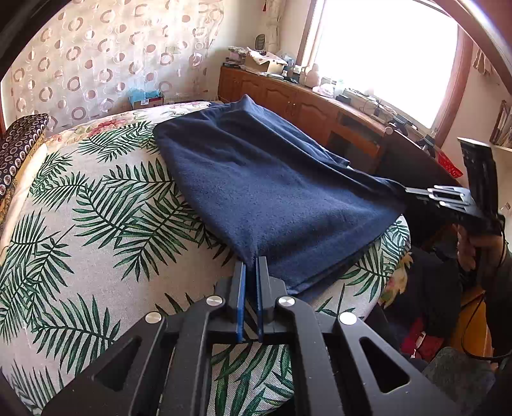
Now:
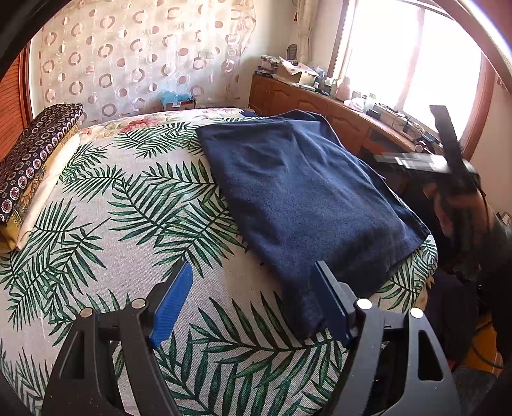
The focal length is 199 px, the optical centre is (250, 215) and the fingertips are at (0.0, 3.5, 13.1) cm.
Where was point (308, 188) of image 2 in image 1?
[263, 178]
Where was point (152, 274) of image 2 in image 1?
[112, 275]
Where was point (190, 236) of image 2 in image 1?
[145, 235]
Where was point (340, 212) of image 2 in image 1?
[295, 200]
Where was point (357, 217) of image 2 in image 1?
[311, 202]
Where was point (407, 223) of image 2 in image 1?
[372, 205]
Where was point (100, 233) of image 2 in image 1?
[67, 240]
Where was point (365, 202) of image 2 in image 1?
[324, 188]
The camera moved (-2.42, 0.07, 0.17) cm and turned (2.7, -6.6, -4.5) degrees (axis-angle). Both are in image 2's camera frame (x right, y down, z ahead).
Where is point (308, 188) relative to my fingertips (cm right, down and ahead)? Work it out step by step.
Same point in image 1: (263, 178)
Lens distortion: too large to triangulate
Estimated depth: about 21.2 cm
Right of the camera: about 6.4 cm
Down from the camera: about -3.0 cm
From the fingertips = (right, down, depth) - fingertips = (6.4, -3.0, 21.2) - (0.0, 3.5, 13.1) = (6.4, -6.5, 8.1) cm
Is that point where the fingertips would close? no
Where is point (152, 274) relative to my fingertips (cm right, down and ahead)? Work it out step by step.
Same point in image 1: (112, 275)
Lens distortion: too large to triangulate
Estimated depth: about 13.9 cm
Right of the camera: about -7.8 cm
Down from the camera: about 4.7 cm
From the fingertips = (right, down, depth) - fingertips = (-7.8, 4.7, 13.9) - (0.0, 3.5, 13.1) = (-7.8, 1.2, 0.8) cm
Is that point where the fingertips would close? no
